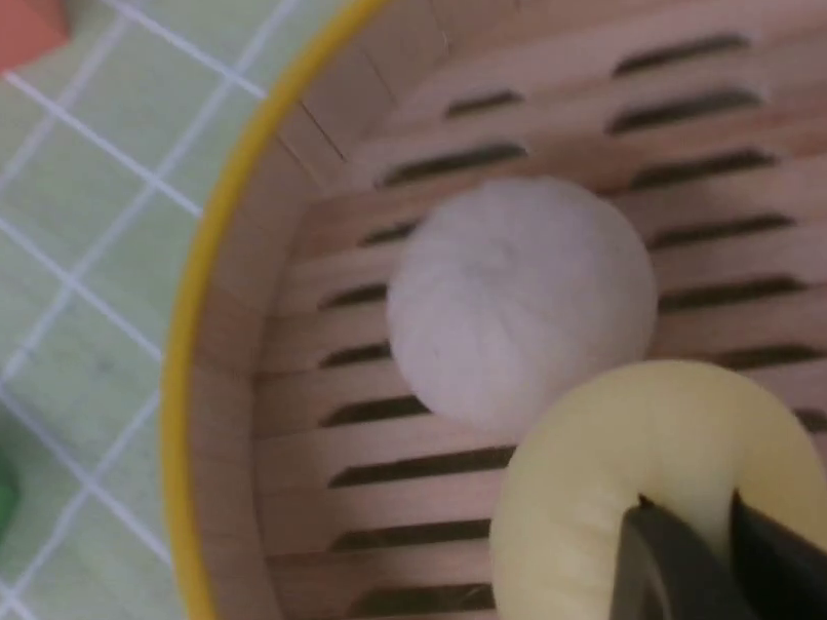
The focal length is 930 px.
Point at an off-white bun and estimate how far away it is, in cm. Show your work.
Position in the image: (522, 289)
Edge pixels: (402, 373), (628, 222)
Apparent size = √((628 - 402)² + (373 - 222)²) = 272 px
Actual size ≈ 5.2 cm
Distance from the camera = focal length · actual size / apparent size = 930 · 5.2 / 272 = 17.8 cm
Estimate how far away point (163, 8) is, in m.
0.298
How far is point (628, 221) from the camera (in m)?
0.185
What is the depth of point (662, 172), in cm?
20.6
